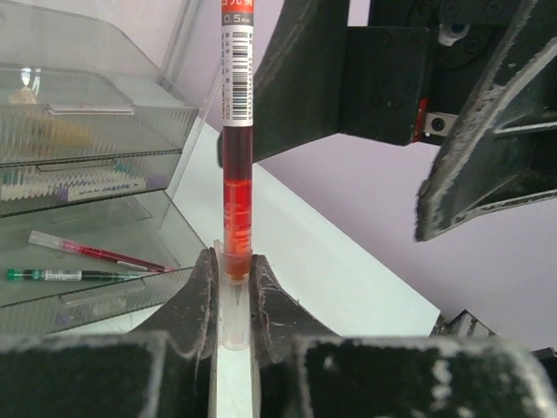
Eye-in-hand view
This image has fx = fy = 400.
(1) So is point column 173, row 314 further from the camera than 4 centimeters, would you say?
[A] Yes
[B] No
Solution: [A]
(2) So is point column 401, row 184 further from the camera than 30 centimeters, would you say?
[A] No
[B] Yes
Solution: [B]
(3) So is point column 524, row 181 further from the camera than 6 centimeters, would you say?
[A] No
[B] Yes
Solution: [B]
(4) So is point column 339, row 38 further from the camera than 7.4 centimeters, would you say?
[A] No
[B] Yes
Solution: [B]
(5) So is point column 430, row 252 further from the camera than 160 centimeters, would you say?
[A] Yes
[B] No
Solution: [B]
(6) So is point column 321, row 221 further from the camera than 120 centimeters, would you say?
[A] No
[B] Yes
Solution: [A]
